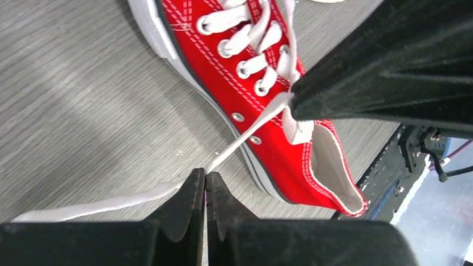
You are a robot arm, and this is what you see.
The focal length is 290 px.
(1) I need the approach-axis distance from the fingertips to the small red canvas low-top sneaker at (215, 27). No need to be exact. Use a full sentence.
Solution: Along the tool axis, the small red canvas low-top sneaker at (215, 27) sits beyond the tool tip by 0.06 meters.
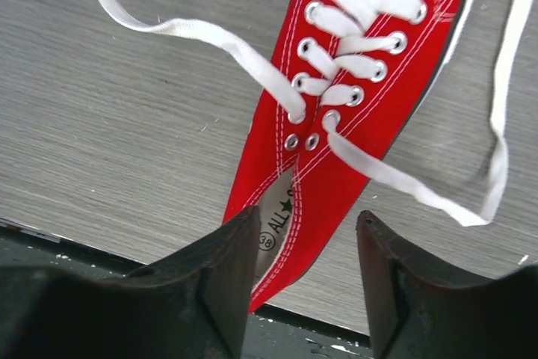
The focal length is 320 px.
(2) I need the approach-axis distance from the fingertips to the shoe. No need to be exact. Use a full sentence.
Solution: Along the tool axis, the shoe sits beyond the tool tip by 0.06 meters.
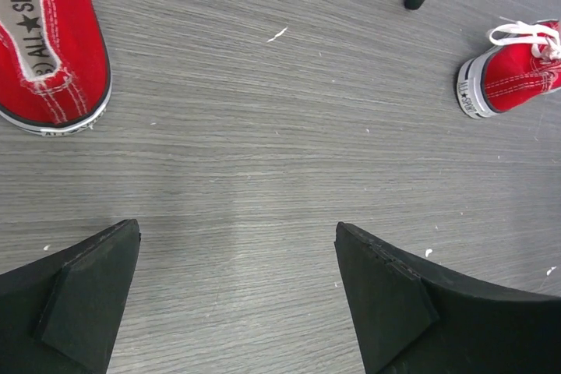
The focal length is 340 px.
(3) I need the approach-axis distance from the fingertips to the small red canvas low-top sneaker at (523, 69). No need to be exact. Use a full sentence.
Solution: Along the tool axis, the small red canvas low-top sneaker at (523, 69) sits beyond the tool tip by 0.22 meters.
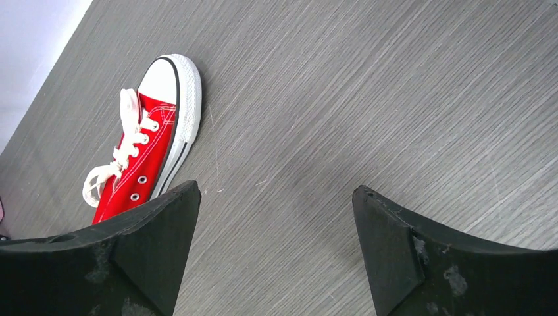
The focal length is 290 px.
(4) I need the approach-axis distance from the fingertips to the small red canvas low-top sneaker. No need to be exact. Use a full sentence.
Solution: Along the tool axis, the small red canvas low-top sneaker sits beyond the tool tip by 0.13 meters.
